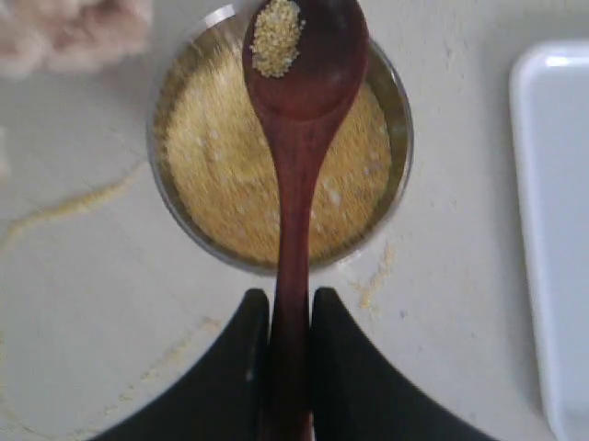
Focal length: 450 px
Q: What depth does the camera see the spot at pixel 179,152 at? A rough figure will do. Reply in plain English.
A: The depth at the spot at pixel 179,152 is 25 cm.
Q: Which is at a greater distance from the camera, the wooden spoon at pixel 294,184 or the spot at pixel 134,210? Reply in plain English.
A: As for the wooden spoon at pixel 294,184 and the spot at pixel 134,210, the farther away is the spot at pixel 134,210.
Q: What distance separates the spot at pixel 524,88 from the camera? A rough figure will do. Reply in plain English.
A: The depth at the spot at pixel 524,88 is 31 cm.
